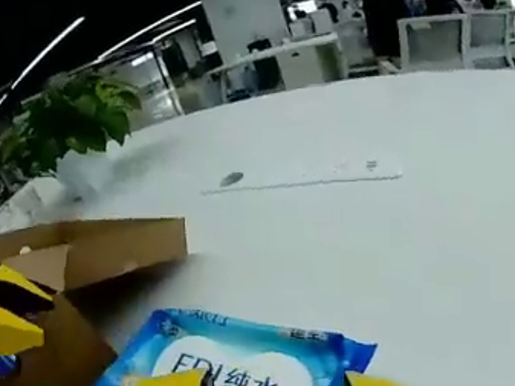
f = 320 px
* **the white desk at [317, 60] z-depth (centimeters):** 271.7
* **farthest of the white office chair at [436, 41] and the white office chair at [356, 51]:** white office chair at [356, 51]
